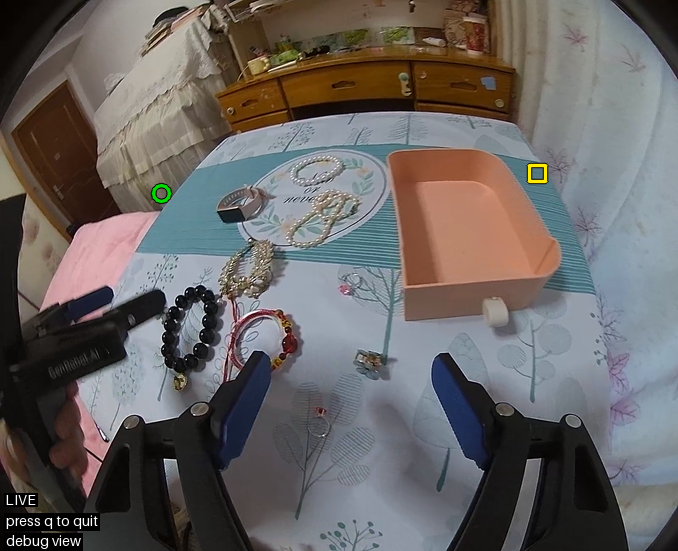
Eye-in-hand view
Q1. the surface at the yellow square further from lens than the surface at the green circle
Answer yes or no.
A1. No.

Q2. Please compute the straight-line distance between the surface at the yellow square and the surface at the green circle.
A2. 181.9 cm.

